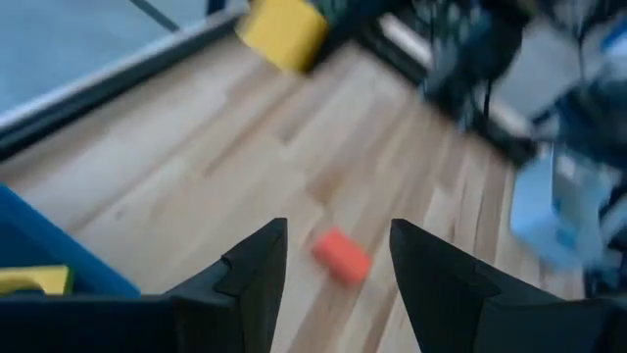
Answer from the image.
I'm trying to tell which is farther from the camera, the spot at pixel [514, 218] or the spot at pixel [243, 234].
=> the spot at pixel [514, 218]
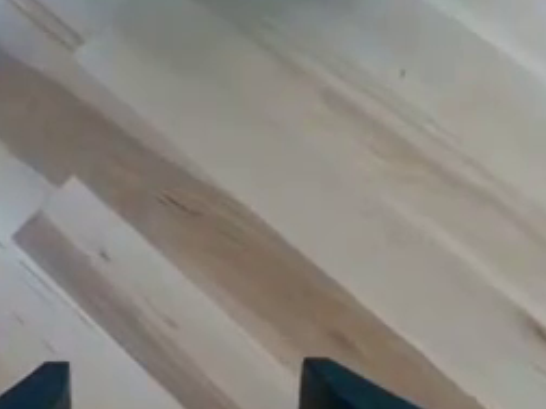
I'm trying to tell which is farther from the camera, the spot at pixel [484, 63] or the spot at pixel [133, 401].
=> the spot at pixel [484, 63]
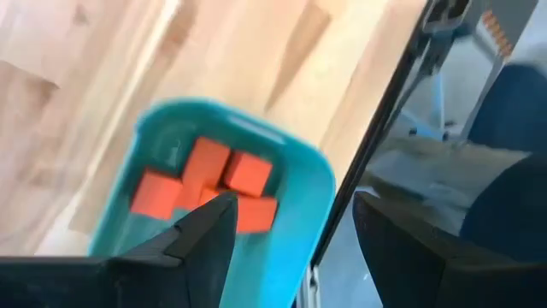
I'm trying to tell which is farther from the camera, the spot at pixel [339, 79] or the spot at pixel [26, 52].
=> the spot at pixel [339, 79]
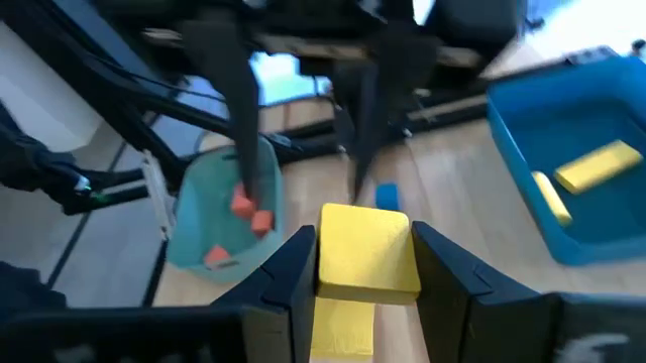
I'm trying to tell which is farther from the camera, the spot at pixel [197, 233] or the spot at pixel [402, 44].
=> the spot at pixel [197, 233]
